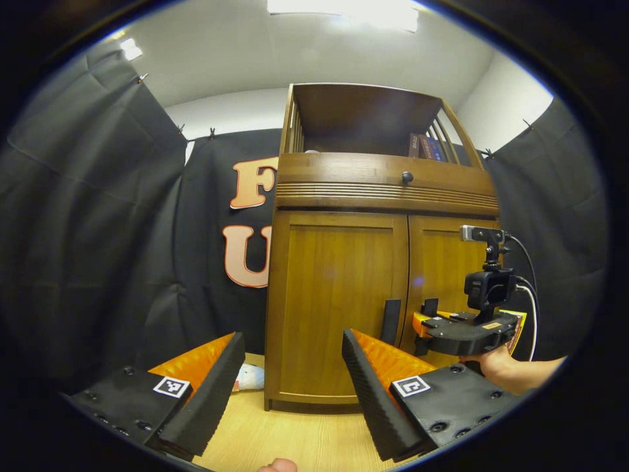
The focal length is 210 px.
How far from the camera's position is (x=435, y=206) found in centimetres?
40.7

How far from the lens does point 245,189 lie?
996 mm

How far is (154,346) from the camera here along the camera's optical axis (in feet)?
2.05

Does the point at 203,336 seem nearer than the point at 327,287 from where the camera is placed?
No

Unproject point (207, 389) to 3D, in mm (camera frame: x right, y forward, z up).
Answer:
(-46, 61, -80)

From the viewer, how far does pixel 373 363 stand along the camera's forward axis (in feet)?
0.31

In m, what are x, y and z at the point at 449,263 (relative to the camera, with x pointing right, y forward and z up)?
(0.288, 0.376, -0.064)

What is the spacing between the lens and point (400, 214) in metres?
0.42

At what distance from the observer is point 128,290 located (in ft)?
1.96

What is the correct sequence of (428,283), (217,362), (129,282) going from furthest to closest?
(129,282), (428,283), (217,362)

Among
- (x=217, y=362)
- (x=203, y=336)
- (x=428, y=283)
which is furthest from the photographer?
(x=203, y=336)

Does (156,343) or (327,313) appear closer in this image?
(327,313)

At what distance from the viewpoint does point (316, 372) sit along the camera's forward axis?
36.1 cm

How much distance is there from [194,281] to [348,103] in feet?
3.87

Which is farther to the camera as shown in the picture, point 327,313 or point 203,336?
point 203,336

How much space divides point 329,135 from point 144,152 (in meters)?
0.90

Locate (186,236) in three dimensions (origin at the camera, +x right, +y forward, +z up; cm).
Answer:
(-66.7, 95.0, 0.1)

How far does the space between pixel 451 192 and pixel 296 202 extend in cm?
36.6

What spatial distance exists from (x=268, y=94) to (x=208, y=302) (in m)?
2.35

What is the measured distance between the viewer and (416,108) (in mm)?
646

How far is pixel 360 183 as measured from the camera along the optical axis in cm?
43.1

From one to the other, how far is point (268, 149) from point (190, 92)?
227.7 centimetres

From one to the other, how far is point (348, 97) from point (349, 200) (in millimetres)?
582
